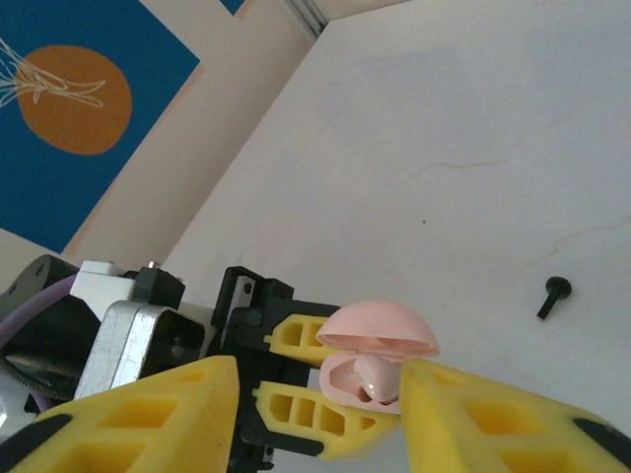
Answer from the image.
Lateral shift needed to align the end effector with the case at (380, 345) in metres?
Answer:
Right by 0.024 metres.
Which way to the tiny black earbud at (554, 295) from the tool tip, left or right?
Answer:
Right.
Is the gripper going to be short of the case at (380, 345) even after moving 0.02 metres in the direction it points? Write 1 for yes and 0 for no.
Answer:
1
